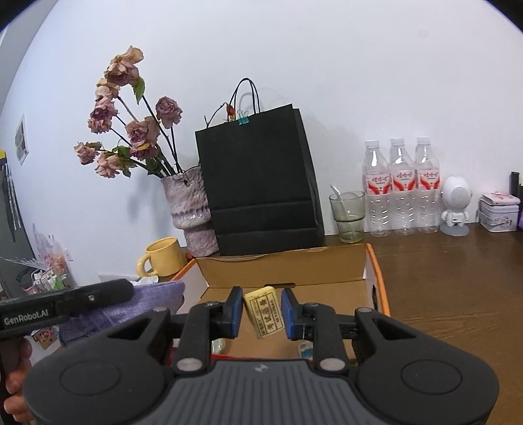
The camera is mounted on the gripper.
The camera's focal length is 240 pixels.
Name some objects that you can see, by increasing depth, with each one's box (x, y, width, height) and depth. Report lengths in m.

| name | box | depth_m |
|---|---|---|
| dried pink rose | [104, 46, 39, 41] | 0.319 |
| cardboard box | [175, 244, 215, 114] | 0.406 |
| white astronaut figurine | [440, 176, 32, 60] | 0.413 |
| dried pink rose | [95, 78, 25, 23] | 0.426 |
| clear plastic bottle | [415, 137, 25, 96] | 0.437 |
| dried pink rose | [156, 97, 27, 31] | 0.455 |
| clear plastic bottle | [389, 138, 27, 97] | 0.463 |
| dried pink rose | [126, 116, 34, 32] | 0.469 |
| clear plastic bottle | [363, 140, 29, 97] | 0.492 |
| dried pink rose | [88, 97, 30, 37] | 0.493 |
| dried pink rose | [130, 143, 30, 17] | 0.495 |
| dried pink rose | [95, 153, 27, 25] | 0.503 |
| black paper bag | [196, 100, 128, 155] | 0.519 |
| clear drinking glass | [329, 191, 36, 52] | 0.522 |
| dried pink rose | [74, 142, 25, 23] | 0.541 |
| yellow mug | [136, 237, 51, 41] | 0.591 |
| marbled ceramic vase | [162, 166, 56, 91] | 0.599 |

